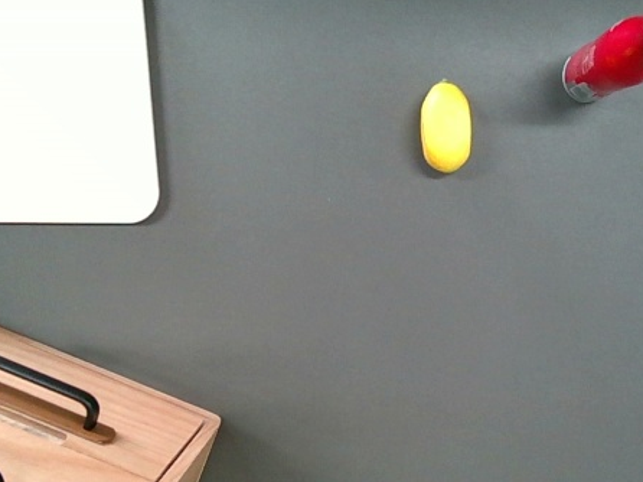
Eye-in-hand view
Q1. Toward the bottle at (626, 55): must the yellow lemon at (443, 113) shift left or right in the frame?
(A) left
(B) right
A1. B

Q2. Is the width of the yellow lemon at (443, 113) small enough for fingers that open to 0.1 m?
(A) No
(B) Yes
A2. B

